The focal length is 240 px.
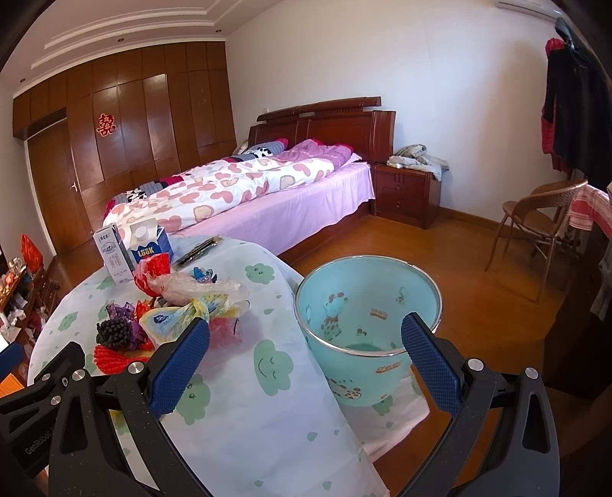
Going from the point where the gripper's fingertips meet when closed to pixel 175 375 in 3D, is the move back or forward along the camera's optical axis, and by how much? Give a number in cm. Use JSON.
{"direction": "back", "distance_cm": 5.7}

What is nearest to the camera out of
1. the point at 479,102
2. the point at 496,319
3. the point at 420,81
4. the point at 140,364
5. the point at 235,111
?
the point at 140,364

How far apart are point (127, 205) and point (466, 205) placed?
8.712 ft

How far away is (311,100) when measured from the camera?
2367 mm

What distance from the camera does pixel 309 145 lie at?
2019 millimetres

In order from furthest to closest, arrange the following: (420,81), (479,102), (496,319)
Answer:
(420,81) → (479,102) → (496,319)

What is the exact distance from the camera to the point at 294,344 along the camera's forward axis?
26.5 centimetres

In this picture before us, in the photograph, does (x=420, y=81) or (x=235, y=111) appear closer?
(x=420, y=81)

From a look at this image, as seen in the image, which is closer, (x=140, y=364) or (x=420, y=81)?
(x=140, y=364)

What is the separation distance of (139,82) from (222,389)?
387.9 centimetres

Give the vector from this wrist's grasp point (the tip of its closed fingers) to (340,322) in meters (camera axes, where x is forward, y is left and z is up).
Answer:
(0.352, -0.079, -0.114)

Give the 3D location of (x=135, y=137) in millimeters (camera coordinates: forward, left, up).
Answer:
(2419, 2348, 1602)

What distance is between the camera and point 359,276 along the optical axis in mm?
441

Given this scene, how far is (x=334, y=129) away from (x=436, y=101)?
103.4cm

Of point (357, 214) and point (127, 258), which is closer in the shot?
point (127, 258)

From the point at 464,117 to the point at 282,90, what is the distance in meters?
2.22

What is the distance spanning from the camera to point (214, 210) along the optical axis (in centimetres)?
113.3

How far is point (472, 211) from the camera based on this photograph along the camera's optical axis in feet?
5.65

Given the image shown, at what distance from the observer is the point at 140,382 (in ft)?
0.18

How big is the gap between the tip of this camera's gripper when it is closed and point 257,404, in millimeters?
140

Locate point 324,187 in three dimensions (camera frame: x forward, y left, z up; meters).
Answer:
(1.532, -0.140, 0.424)

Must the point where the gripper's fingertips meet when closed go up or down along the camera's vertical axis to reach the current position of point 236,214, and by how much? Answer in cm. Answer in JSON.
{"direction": "up", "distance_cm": 22.2}

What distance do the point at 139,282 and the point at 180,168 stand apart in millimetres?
3485

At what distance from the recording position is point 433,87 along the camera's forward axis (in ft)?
4.71

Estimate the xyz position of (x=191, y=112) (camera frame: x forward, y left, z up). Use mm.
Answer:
(2911, 1721, 2137)

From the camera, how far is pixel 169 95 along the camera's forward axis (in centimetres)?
252.4

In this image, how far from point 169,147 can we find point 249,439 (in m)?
3.73
